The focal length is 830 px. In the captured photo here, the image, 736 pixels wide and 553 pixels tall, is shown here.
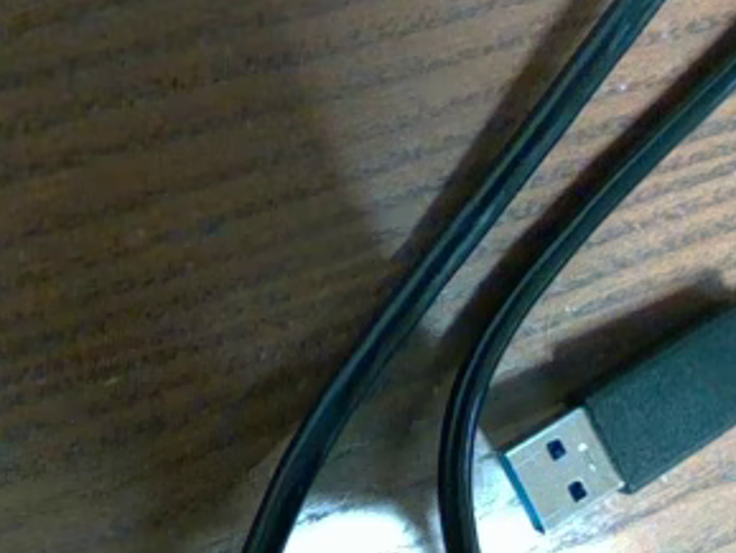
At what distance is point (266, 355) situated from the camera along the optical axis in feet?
0.324

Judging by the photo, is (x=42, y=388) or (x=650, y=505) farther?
(x=650, y=505)

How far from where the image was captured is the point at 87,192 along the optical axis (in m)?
0.090

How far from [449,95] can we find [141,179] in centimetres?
3.6

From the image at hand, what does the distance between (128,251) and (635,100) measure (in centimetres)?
6.4

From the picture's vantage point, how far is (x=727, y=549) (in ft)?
0.407

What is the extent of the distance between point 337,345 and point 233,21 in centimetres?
3.8

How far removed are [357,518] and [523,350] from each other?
31 millimetres

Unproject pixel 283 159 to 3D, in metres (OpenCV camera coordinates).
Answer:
(-0.009, -0.013, 0.095)

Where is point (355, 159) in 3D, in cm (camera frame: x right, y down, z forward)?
(-0.1, -1.3, 9.7)

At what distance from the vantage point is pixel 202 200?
0.306ft

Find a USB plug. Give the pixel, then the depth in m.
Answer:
[655, 419], 0.106 m

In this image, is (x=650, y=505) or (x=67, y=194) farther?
(x=650, y=505)

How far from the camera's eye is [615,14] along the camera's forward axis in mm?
100

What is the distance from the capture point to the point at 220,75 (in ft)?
0.299

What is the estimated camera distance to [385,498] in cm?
10.7

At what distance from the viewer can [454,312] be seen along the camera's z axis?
4.09 inches
